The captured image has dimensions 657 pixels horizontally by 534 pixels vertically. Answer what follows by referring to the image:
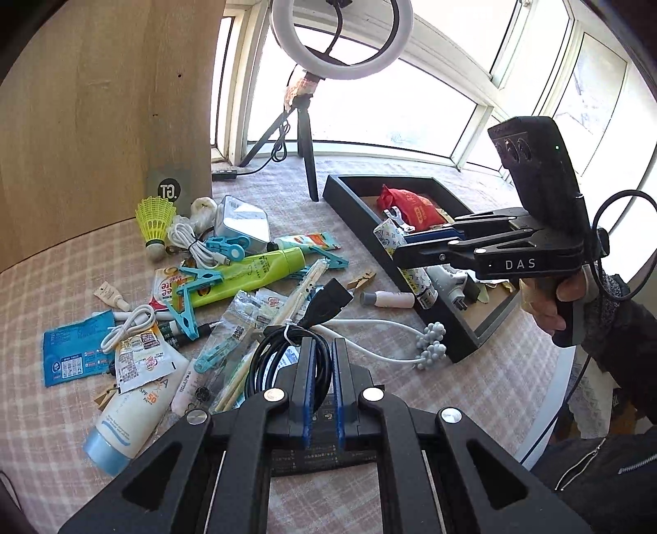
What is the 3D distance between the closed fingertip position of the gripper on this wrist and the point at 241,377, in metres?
0.109

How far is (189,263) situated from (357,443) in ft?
0.879

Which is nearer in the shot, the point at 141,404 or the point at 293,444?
the point at 293,444

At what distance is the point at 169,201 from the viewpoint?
12.09 inches

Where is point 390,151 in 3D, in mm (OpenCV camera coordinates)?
(205, -395, 697)

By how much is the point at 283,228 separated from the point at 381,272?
6.08 inches

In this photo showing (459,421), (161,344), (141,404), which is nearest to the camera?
(459,421)

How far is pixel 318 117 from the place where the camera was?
0.524m

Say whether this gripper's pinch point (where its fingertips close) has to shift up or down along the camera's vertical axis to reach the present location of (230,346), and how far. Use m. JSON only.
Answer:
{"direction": "down", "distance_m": 0.027}

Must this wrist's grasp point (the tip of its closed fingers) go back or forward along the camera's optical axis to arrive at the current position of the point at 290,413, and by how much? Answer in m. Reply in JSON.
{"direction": "back", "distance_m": 0.060}

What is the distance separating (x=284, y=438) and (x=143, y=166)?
14.99 inches

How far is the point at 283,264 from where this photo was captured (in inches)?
10.50

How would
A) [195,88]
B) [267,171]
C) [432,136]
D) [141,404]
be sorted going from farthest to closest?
[432,136] → [267,171] → [195,88] → [141,404]

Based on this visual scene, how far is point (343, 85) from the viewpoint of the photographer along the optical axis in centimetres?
47.1

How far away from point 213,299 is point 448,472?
24.7 cm

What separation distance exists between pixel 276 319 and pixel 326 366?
123 mm

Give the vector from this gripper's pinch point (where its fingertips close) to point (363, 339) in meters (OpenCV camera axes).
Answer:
(0.043, 0.035, 0.145)

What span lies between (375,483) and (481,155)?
1.404 m

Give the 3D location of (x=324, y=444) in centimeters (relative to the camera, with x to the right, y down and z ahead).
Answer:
(0.0, 14.3, 18.3)

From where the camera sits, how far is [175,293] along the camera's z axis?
0.795 feet

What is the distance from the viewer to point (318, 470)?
0.167 metres

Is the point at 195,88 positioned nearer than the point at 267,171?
Yes

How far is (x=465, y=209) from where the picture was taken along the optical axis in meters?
0.505

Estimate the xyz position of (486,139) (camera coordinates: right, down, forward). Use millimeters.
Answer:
(804, -688, 920)

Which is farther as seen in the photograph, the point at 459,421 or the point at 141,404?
the point at 141,404

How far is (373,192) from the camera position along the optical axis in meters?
0.485

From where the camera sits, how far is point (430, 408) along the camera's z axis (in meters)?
0.238
